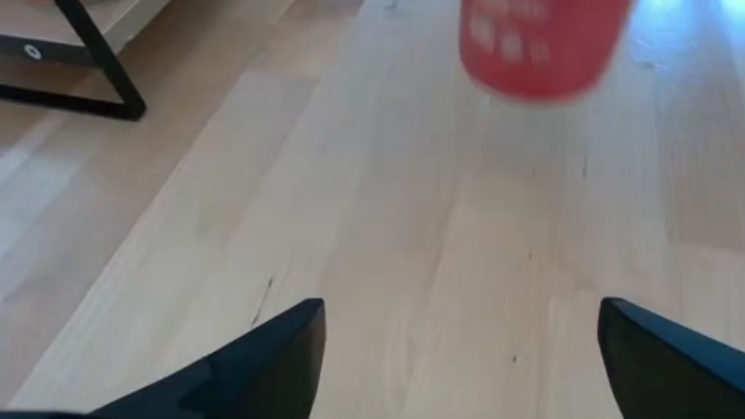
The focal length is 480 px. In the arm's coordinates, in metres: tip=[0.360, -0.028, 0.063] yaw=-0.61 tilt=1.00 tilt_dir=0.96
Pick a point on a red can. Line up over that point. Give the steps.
Red can: at (545, 13)
Going straight down, the gripper lands at: (440, 413)
Error right in the picture ≈ 0.032 m
Error up in the picture ≈ 0.094 m
Picture right, in the arm's axes = (cos(yaw), sin(yaw)) = (cos(-0.61), sin(-0.61)) = (0.820, -0.573)
Picture up, in the arm's axes = (-sin(yaw), cos(yaw)) = (0.573, 0.820)
Move = error right * picture right + error up * picture up = 0.032 * (0.820, -0.573) + 0.094 * (0.573, 0.820) = (0.080, 0.059) m
New position = tip + move = (0.360, -0.028) + (0.080, 0.059) = (0.440, 0.031) m
Length of the move = sqrt(0.080^2 + 0.059^2) = 0.099 m
Lined up before moving (within 0.02 m)? 0.099 >= 0.02, so no
